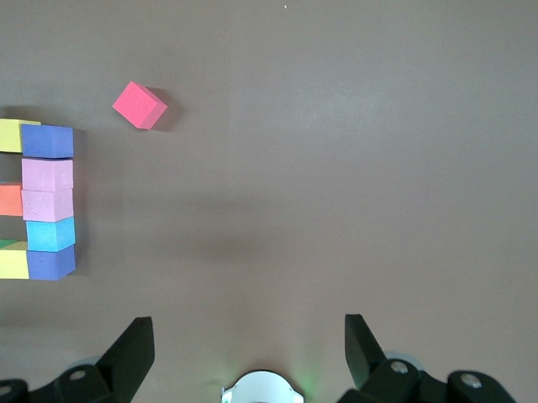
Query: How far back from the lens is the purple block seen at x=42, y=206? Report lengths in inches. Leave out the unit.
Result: 24.5
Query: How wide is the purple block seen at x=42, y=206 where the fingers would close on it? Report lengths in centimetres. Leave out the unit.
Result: 5.8
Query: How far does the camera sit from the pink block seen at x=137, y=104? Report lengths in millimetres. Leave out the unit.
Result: 586
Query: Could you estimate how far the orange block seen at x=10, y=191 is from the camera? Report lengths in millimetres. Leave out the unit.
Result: 620
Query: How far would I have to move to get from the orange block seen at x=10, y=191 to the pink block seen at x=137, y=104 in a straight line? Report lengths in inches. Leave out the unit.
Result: 12.0
